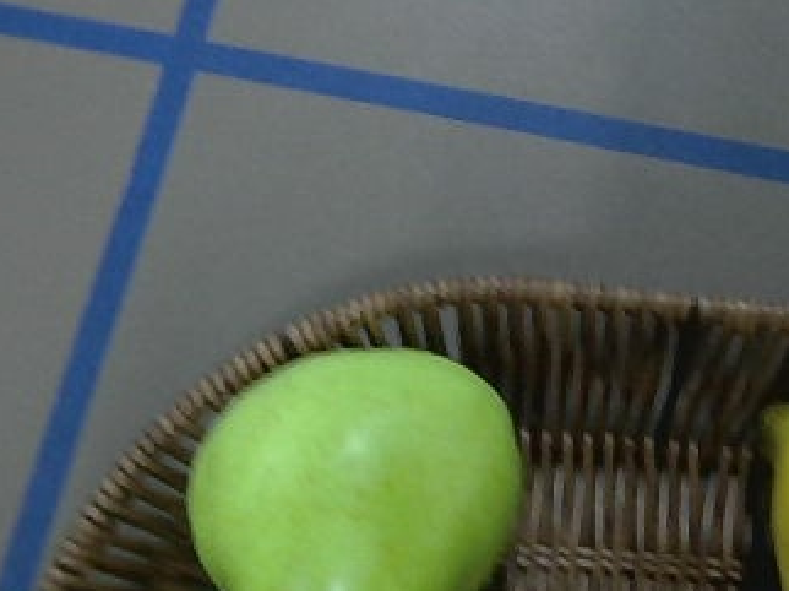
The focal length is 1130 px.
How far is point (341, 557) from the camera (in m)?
0.22
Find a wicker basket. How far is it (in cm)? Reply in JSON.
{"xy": [633, 391], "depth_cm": 30.5}
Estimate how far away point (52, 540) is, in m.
0.31
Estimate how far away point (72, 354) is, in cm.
32.4
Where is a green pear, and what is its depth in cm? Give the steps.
Pixel: (356, 479)
Edges: (221, 589), (513, 428)
Span in the image = sqrt((513 - 221)^2 + (589 - 428)^2) = 333 px
Physical span ≈ 7.0 cm
Depth = focal length * physical span / span in the image = 1130 * 7.0 / 333 = 23.8 cm
